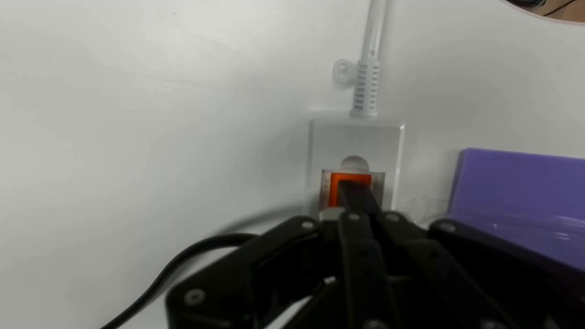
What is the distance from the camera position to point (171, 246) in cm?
22.9

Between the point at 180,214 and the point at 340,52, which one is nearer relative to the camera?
the point at 340,52

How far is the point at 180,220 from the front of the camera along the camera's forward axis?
0.734 feet

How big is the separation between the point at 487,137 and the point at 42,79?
274 mm

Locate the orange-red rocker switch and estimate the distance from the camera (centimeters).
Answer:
(340, 177), 17.3 centimeters

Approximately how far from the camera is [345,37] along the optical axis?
19.3 centimetres

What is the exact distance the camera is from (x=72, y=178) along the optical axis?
0.721 feet

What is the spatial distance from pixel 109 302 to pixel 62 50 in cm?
17.2

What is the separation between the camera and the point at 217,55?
0.198 metres

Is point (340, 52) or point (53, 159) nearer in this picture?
point (340, 52)

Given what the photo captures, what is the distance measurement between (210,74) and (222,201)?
3.18 inches

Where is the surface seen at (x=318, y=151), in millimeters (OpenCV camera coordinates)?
(12, -7, 172)

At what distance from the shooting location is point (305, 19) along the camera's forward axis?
0.628 ft

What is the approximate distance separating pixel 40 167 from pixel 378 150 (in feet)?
0.701

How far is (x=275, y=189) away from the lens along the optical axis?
0.216 m

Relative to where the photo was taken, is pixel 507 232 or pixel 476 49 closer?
pixel 476 49

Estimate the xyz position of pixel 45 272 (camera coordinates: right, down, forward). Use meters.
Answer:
(-0.176, 0.075, 0.237)

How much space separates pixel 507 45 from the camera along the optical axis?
19.1 cm
